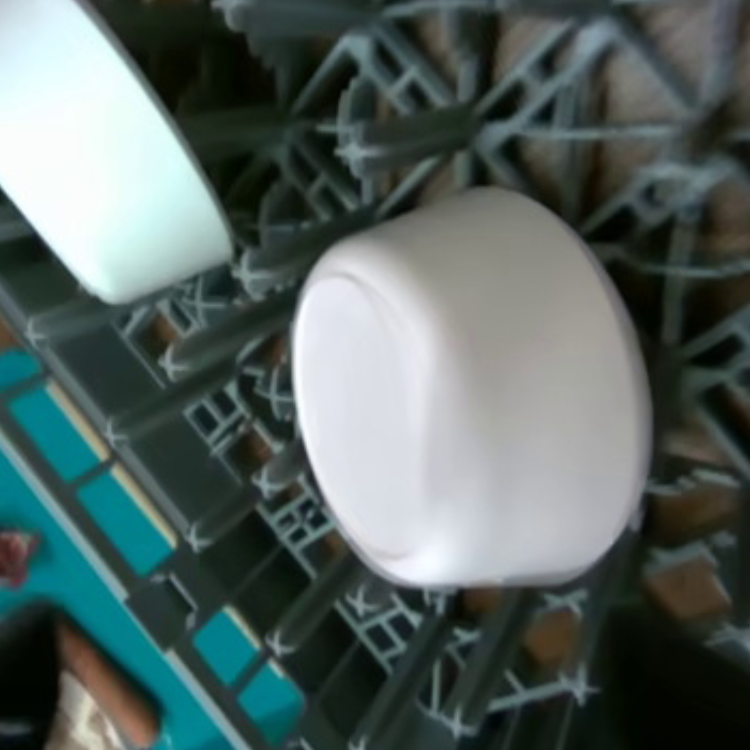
How far should the jaws open to grab the white bowl at (474, 403)?
I'd say 9.2cm.
Is the grey dish rack nearer the camera than the white bowl at (474, 403), or is it the reverse?
the white bowl
What's the 3D distance the grey dish rack at (440, 93) to the white bowl at (474, 403)?
That's roughly 12.6cm.
